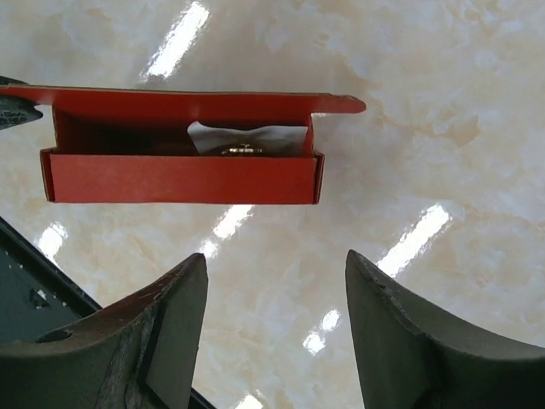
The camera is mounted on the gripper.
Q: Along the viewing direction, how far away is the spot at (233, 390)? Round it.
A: 31 centimeters.
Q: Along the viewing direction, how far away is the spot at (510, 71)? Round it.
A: 23 centimeters.
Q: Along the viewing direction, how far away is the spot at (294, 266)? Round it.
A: 28 centimeters.
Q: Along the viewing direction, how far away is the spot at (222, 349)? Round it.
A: 30 centimeters.
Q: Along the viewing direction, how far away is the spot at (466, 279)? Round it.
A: 26 centimeters.
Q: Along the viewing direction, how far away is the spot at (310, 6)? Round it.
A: 25 centimeters.
